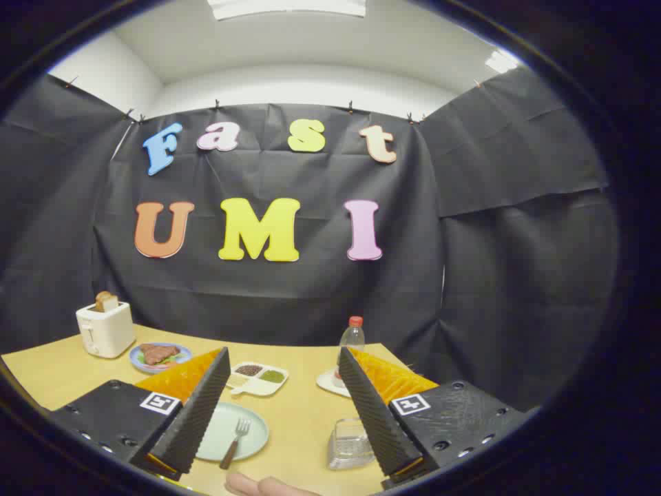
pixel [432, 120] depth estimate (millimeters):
961
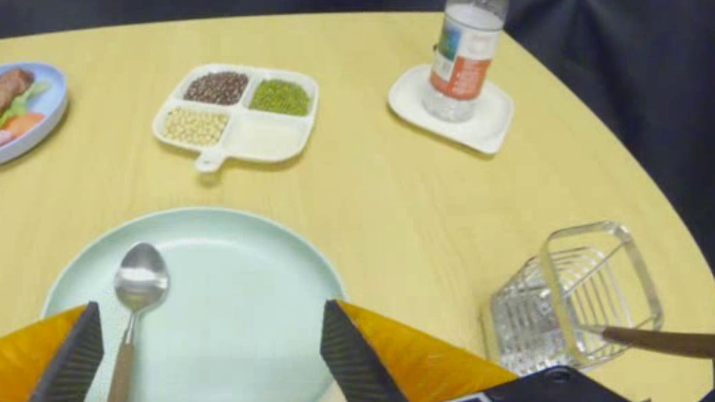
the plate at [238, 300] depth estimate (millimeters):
295
